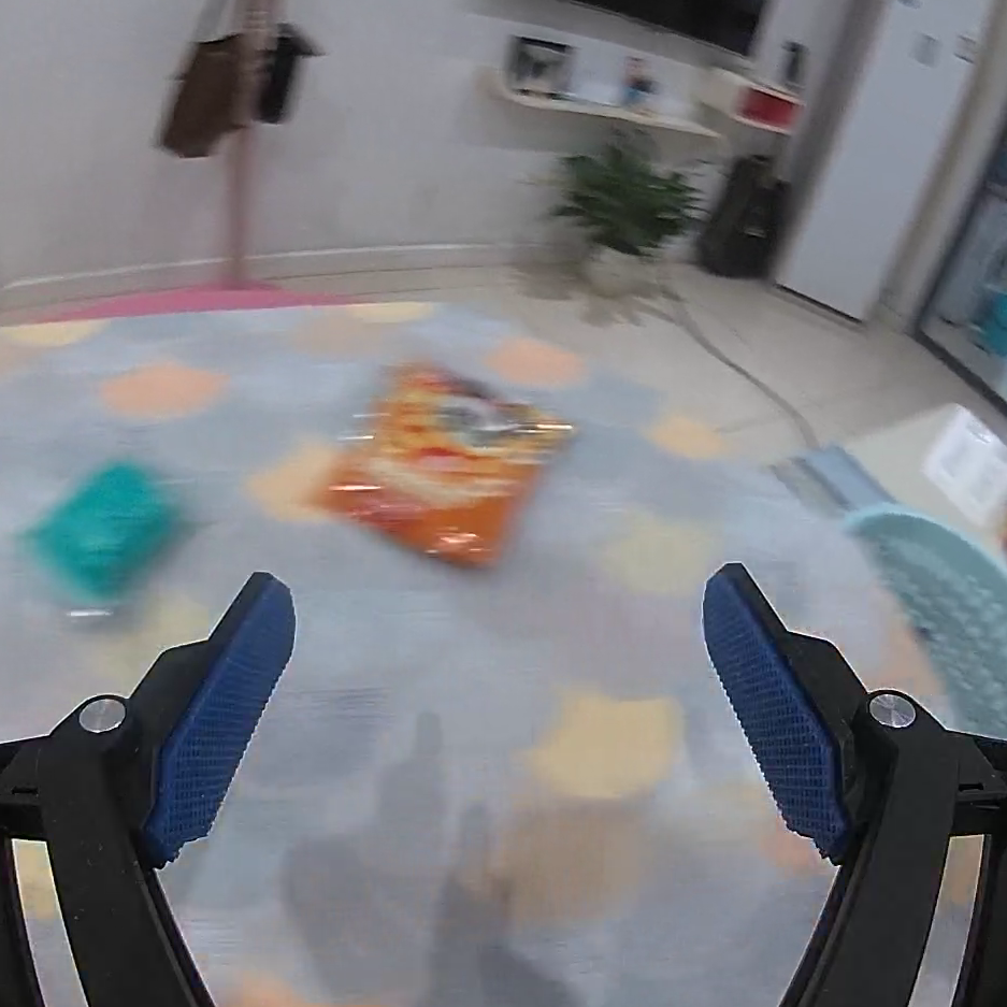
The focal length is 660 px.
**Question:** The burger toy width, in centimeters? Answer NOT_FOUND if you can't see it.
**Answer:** NOT_FOUND

**Question:** Can the camera see the orange snack bag right now? (Y/N)
**Answer:** Y.

**Question:** Any teal packet in view? (Y/N)
**Answer:** Y.

